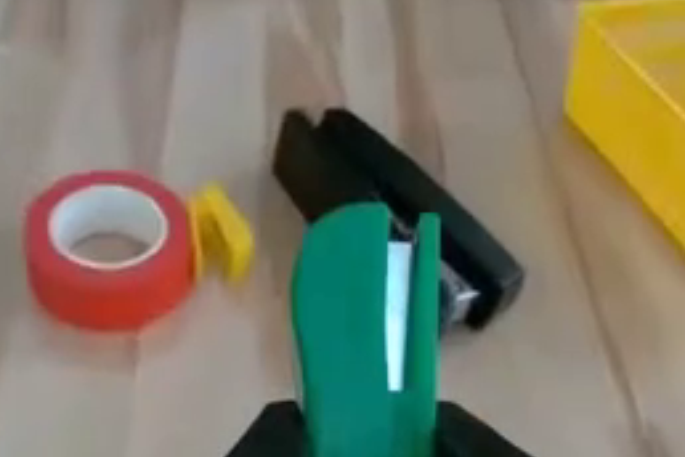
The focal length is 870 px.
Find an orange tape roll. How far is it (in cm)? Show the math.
Location: (104, 296)
Edge pixels: (25, 251), (192, 251)
Size in the image = 192 - 25 = 167 px
Physical size: about 5.9 cm
Distance from the camera = focal length * physical size / size in the image = 870 * 5.9 / 167 = 30.7 cm
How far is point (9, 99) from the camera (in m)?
0.392
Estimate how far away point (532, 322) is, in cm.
35.2
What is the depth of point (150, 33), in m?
0.441
